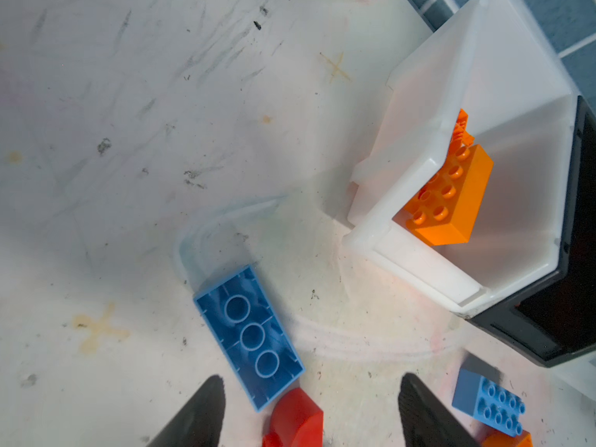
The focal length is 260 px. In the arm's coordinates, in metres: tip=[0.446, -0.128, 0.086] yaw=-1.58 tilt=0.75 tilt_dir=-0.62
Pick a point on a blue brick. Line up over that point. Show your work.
Blue brick: pixel (250, 336)
Spot straight below the gripper: (266, 343)
Gap right in the image: about -0.008 m
Gap up in the image: about 0.004 m
Image right, in the arm's axes = (cos(yaw), sin(yaw)) = (cos(-1.58), sin(-1.58)) = (-0.009, -1.000)
Image up, in the arm's axes = (-sin(yaw), cos(yaw)) = (1.000, -0.009)
Move = gap right * image right + gap up * image up = -0.008 * (-0.009, -1.000) + 0.004 * (1.000, -0.009) = (0.004, 0.008) m
New position = tip + move = (0.446, -0.128) + (0.004, 0.008) = (0.450, -0.120) m
Distance to move = sqrt(0.004^2 + 0.008^2) = 0.009 m
Lined up before moving (within 0.02 m)? 0.009 < 0.02, so yes
